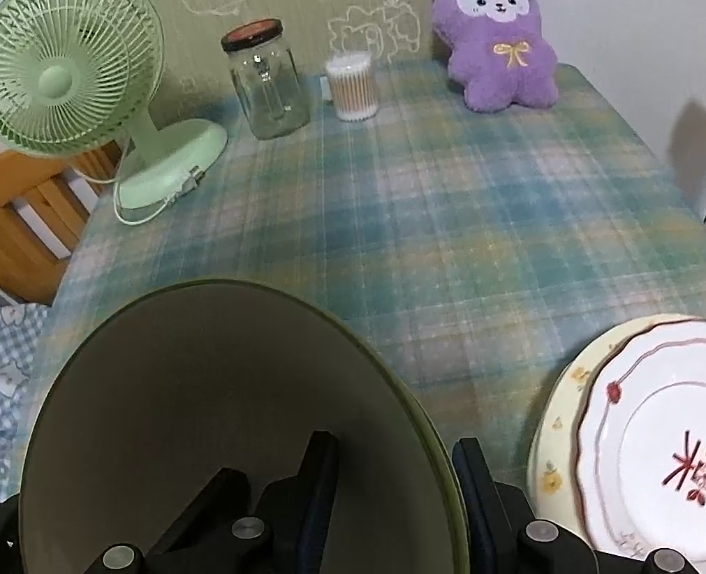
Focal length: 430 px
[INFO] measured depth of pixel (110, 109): 35.9 cm
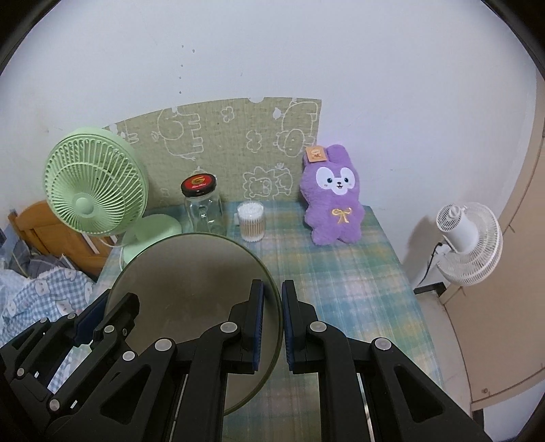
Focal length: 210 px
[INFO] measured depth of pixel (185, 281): 14.8 cm
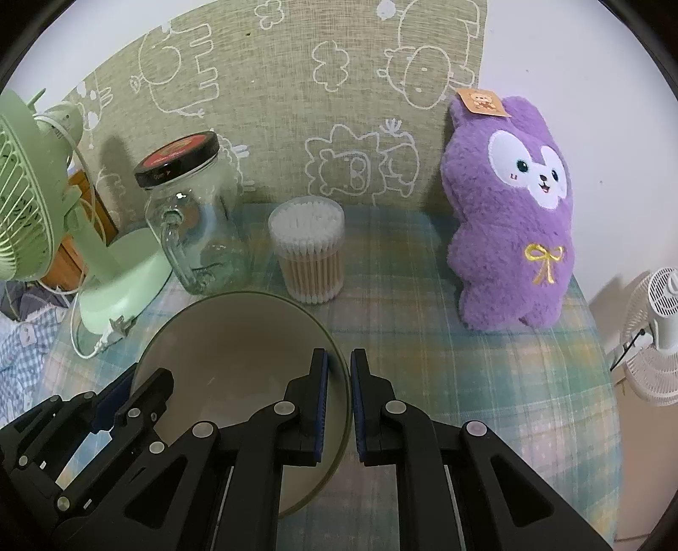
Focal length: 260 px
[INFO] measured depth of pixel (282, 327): 14.1 cm
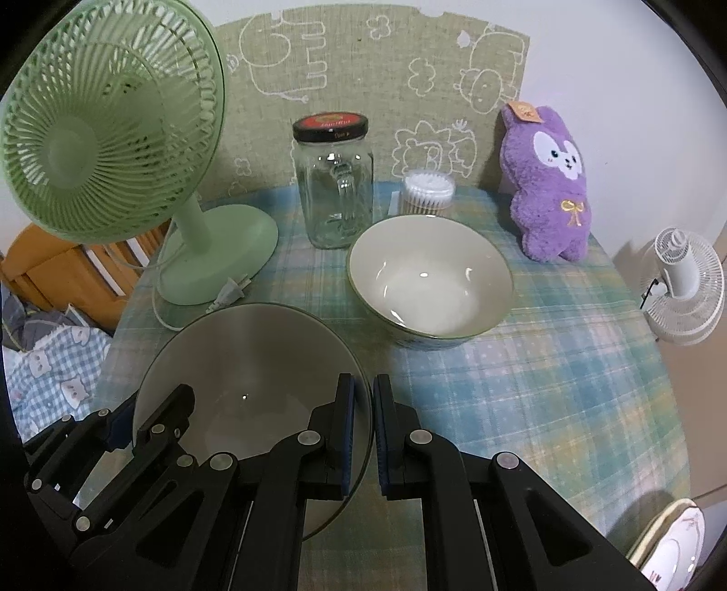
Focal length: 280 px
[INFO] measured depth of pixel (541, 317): 25.0 cm
